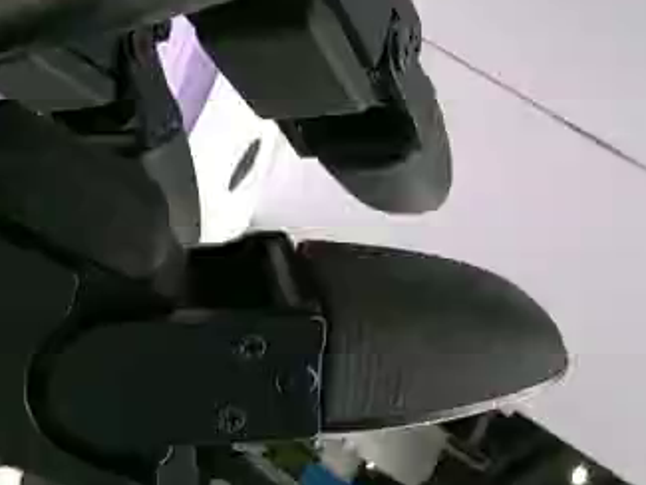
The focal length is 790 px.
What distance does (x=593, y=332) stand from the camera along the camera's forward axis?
1.971 feet

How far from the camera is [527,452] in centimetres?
207.6

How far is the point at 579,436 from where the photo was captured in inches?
25.65

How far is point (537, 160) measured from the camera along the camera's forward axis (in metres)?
0.541

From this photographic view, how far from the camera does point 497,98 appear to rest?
1.730 feet

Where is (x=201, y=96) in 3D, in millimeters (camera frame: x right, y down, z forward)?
(-62, -76, 397)

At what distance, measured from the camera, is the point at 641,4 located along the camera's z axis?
448 millimetres

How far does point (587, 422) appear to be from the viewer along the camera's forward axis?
0.641 m

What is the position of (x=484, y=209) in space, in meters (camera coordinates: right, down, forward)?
(0.119, -0.025, 0.586)

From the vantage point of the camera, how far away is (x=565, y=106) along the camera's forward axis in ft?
1.663

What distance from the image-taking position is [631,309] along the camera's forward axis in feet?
1.885
